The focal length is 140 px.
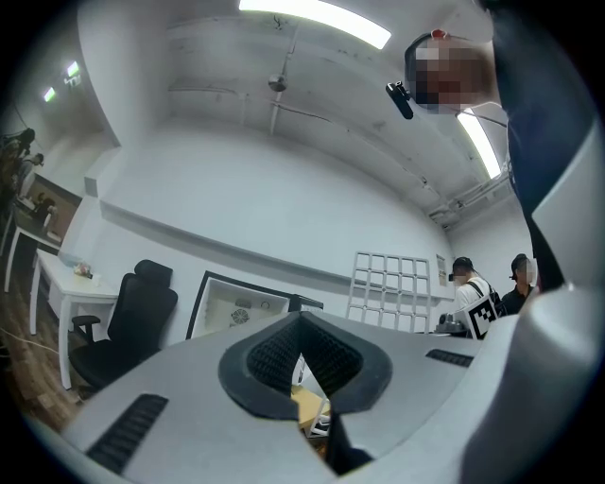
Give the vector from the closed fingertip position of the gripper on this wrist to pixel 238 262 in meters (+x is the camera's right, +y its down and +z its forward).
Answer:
(-0.551, 0.125, 1.052)

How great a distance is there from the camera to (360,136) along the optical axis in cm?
143.9

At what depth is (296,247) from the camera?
1.25 m

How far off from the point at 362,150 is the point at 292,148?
95.9 centimetres

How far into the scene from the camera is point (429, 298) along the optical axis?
0.20m

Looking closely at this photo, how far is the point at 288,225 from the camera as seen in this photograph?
130.1cm

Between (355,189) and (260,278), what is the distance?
5.213 ft

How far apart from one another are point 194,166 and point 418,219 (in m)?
3.33

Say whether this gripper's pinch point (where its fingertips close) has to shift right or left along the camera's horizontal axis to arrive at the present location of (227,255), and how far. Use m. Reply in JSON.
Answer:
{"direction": "left", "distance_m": 0.651}

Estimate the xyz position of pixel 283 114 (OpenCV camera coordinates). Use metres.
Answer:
(-0.235, -1.597, 1.437)

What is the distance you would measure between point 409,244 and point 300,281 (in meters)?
1.69

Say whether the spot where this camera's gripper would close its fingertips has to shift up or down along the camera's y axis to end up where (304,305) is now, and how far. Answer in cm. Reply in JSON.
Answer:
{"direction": "down", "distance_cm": 26.0}

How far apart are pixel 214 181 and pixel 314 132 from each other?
1383 millimetres

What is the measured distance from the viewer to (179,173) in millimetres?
1122

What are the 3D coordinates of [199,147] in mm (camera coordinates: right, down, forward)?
(-1195, -1103, 1285)

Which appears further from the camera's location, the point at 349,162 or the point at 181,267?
the point at 349,162

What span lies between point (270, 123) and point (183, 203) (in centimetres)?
145.0

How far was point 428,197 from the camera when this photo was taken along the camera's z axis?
1978 millimetres

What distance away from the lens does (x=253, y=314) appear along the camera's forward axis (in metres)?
0.74

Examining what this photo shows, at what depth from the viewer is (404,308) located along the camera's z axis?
1454 mm

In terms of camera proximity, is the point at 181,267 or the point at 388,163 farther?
the point at 388,163

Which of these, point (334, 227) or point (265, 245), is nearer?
point (265, 245)

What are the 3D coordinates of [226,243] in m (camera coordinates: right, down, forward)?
(-0.609, 0.014, 1.076)

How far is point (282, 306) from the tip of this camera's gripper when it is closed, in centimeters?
62.8

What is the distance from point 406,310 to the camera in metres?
1.46
